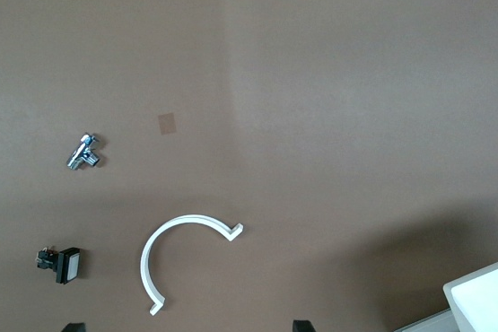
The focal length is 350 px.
How far forward must the end effector still travel before its fingertips come level with the white curved strip @ (214, 223)?
0.360 m
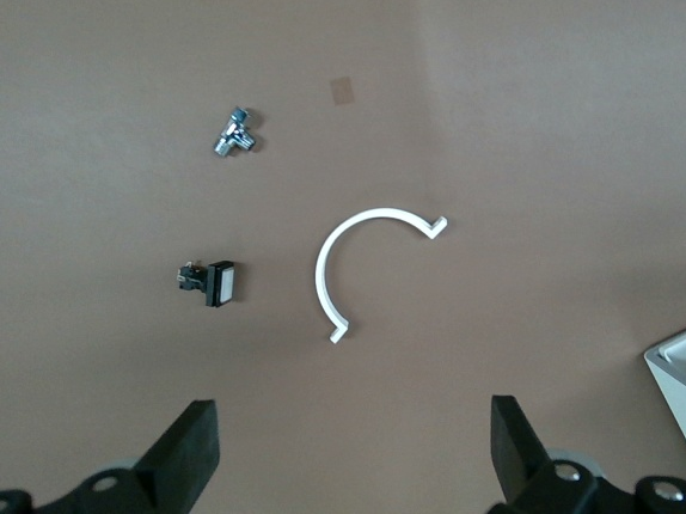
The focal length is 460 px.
How far forward must the end effector still travel before its fingertips come level with the white curved strip @ (386, 212)?
0.387 m
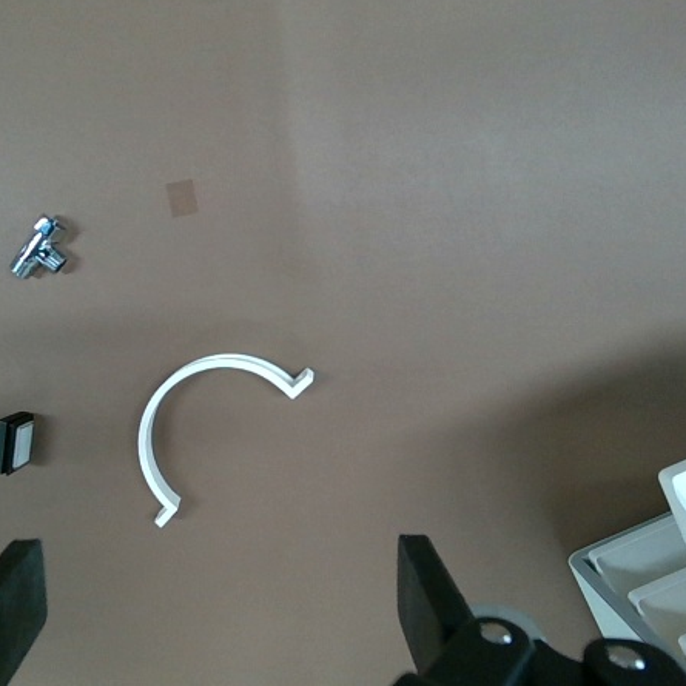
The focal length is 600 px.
How far forward must the end effector still travel before its fingertips come level with the white curved strip @ (269, 370)?
0.363 m
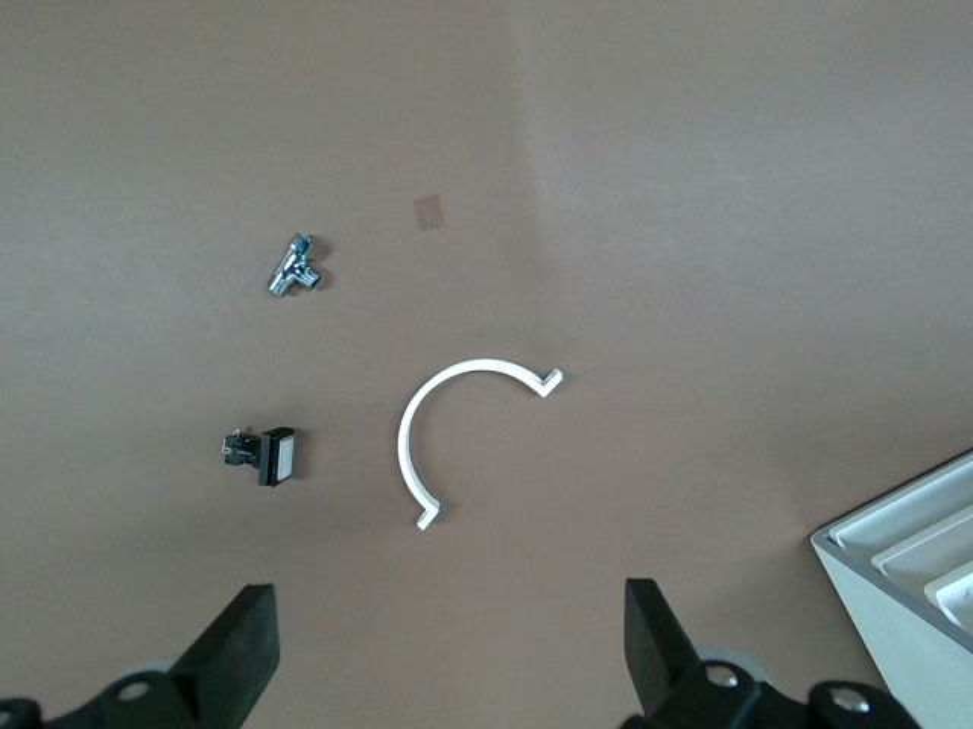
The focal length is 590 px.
How far forward must the end effector still travel before its fingertips come level with the white curved strip @ (475, 365)?
0.391 m
